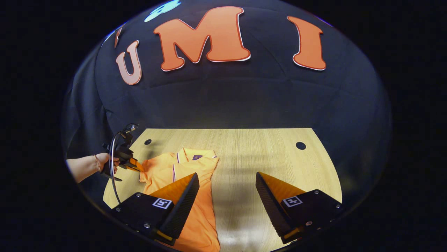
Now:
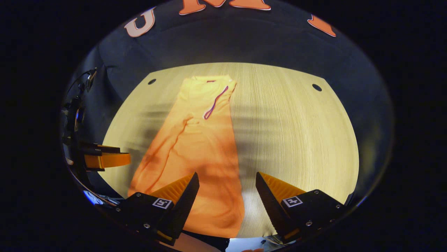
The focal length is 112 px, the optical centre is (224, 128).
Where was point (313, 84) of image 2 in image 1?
[296, 143]
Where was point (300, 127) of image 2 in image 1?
hidden
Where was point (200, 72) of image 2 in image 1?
[189, 140]
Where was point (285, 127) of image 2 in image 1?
[256, 202]
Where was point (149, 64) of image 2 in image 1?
[144, 119]
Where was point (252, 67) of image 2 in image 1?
[236, 133]
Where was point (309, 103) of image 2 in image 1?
[288, 170]
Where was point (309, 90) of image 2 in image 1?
[292, 152]
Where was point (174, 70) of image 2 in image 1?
[167, 132]
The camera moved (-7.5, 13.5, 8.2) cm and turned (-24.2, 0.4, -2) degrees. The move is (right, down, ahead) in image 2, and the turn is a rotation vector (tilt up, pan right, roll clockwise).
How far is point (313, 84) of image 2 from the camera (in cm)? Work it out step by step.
In image 1: (296, 143)
Lens distortion: too large to triangulate
Estimated depth ≈ 37.6 cm
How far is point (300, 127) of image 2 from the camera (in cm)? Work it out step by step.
In image 1: hidden, so can't triangulate
Estimated depth ≈ 26.7 cm
